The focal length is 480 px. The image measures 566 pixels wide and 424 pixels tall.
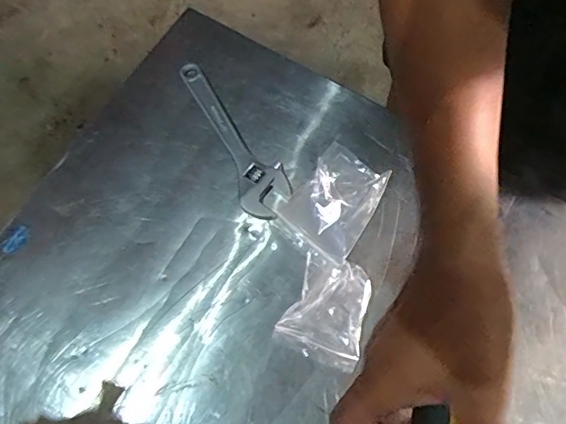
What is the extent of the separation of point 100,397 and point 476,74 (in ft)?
1.276

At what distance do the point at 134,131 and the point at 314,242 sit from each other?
0.713 ft

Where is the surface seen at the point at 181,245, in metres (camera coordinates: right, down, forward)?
(-0.096, 0.032, 0.455)

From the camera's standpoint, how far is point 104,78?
4.714 feet

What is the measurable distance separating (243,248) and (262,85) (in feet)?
0.602

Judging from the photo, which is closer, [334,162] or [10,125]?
[334,162]

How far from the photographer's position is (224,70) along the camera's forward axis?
0.520 meters

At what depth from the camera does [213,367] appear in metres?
0.423

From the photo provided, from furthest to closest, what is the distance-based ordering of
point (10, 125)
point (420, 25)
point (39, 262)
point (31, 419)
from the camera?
point (10, 125), point (39, 262), point (31, 419), point (420, 25)

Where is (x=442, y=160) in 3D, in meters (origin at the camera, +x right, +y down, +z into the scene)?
(0.086, -0.027, 0.257)

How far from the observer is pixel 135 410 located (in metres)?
0.414

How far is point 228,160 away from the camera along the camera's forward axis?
479 millimetres

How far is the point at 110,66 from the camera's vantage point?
1.451m

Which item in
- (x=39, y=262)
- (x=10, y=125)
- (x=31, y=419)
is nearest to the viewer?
(x=31, y=419)

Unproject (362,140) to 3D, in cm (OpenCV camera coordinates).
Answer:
(8.3, -7.4, 49.7)

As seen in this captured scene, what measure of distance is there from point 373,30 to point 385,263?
1190mm

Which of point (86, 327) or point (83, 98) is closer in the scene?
point (86, 327)

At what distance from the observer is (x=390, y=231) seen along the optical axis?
0.462 m

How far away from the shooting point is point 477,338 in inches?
9.41

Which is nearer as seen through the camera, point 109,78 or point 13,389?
point 13,389

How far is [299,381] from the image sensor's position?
0.419 m

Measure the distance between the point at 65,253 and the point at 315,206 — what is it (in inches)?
9.52

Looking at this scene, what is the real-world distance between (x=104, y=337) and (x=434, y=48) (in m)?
0.360
